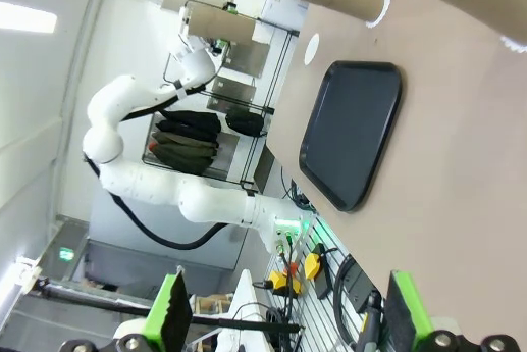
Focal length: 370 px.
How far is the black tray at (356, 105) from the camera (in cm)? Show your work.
True span ≈ 26.3 cm
Opposite edges: (326, 196), (371, 62)
Span in the image = sqrt((371 - 326)^2 + (196 - 62)^2) = 141 px
Distance = focal length * true span / span in the image = 370 * 26.3 / 141 = 69.0 cm
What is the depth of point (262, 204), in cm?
111.7
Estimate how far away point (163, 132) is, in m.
3.938
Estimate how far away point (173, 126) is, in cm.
389.5
